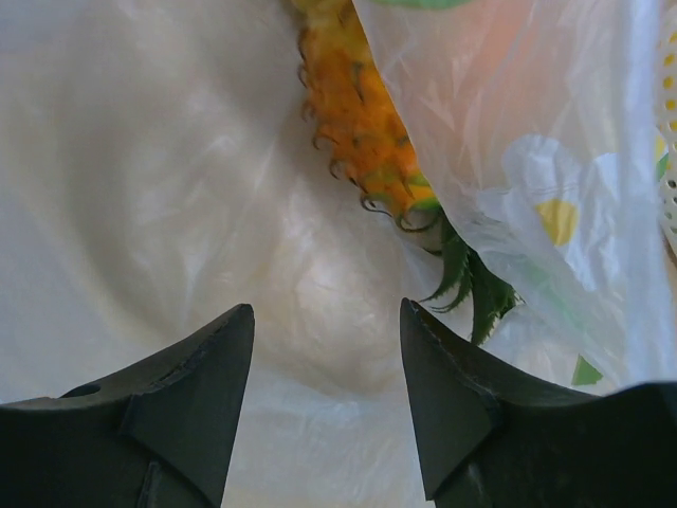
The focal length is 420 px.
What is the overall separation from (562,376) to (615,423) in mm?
276

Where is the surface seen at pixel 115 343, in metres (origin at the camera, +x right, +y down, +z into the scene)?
(-0.120, 0.046, 0.222)

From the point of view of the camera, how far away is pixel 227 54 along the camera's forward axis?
0.216m

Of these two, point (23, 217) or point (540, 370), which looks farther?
point (540, 370)

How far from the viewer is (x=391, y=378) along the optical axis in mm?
255

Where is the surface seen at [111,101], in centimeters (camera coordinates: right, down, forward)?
(-11.5, -7.8, 20.8)

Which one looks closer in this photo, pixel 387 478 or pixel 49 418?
pixel 49 418

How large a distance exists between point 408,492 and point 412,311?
0.193m

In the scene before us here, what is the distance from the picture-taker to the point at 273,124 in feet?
0.738

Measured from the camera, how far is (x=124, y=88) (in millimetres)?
209

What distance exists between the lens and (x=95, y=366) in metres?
0.222

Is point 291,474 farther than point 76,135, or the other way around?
point 291,474

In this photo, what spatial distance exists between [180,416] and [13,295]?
7.37 inches

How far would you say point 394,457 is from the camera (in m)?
0.262

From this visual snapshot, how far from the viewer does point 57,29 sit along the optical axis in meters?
0.200

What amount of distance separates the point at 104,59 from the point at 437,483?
0.233 m

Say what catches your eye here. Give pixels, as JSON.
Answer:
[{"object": "small pineapple", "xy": [355, 115]}]

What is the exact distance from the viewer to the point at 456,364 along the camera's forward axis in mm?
88
